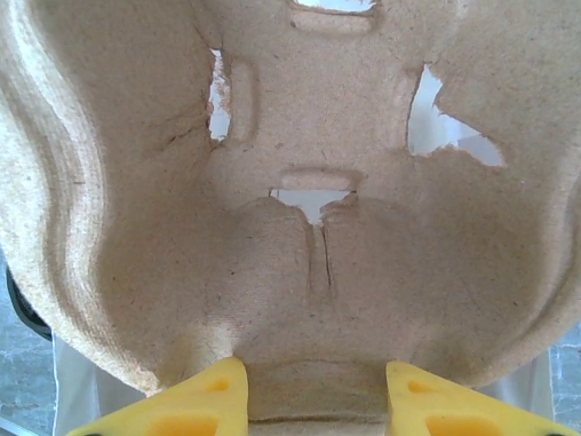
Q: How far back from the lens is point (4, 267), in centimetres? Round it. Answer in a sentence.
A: Relative to the camera, point (4, 267) sits at a depth of 42 cm.
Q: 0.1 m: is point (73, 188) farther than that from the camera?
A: no
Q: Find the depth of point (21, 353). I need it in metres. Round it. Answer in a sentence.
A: In this image, the depth of point (21, 353) is roughly 0.42 m.
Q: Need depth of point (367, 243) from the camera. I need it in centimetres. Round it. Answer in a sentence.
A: The distance from the camera to point (367, 243) is 11 cm.
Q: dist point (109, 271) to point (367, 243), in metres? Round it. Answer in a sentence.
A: The vector from point (109, 271) to point (367, 243) has a length of 0.06 m.
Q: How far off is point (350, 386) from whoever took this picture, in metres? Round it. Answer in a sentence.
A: The distance between the lens and point (350, 386) is 0.09 m.
